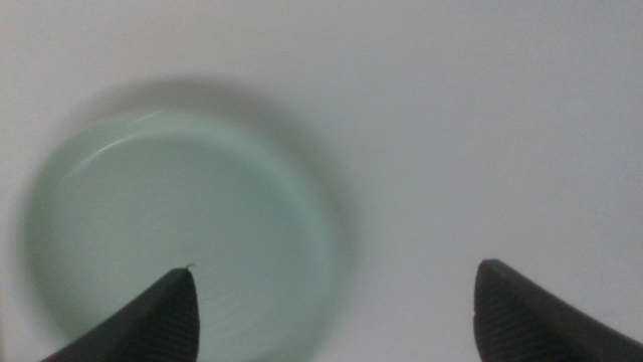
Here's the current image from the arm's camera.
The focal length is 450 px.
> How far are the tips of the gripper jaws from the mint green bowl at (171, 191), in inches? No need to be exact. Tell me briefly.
About 7 inches.
